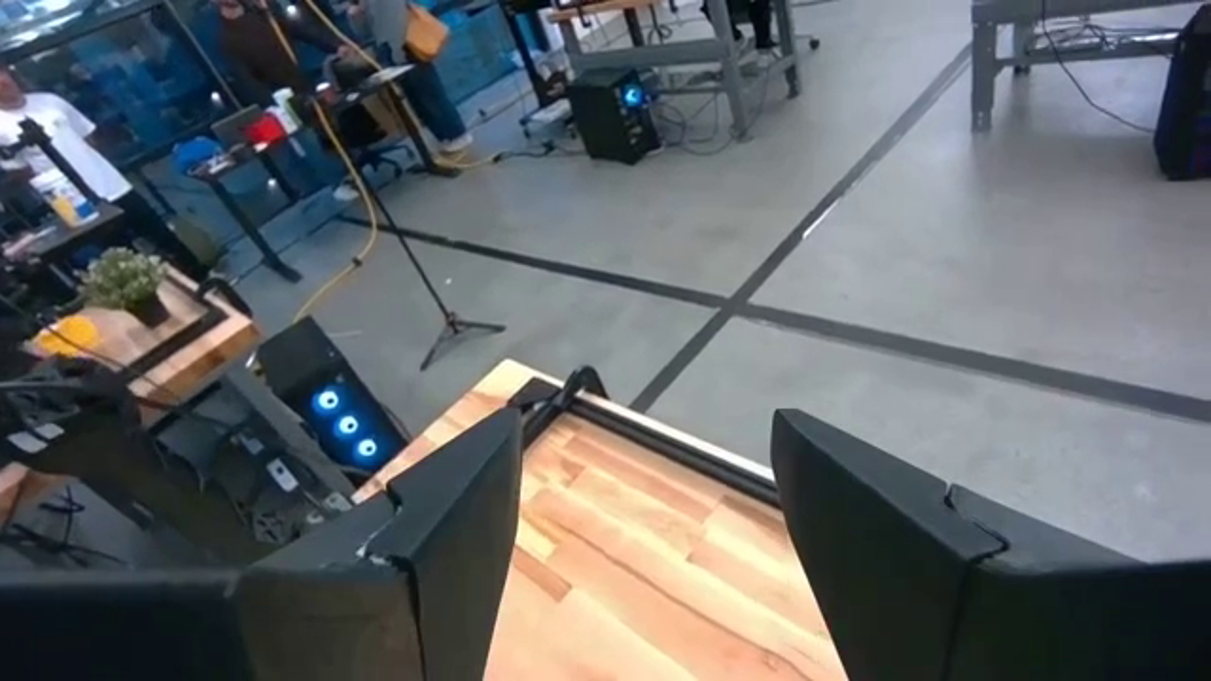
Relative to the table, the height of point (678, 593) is 0.0 cm.
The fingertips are 50.0 cm off the table.
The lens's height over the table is 58.3 cm.
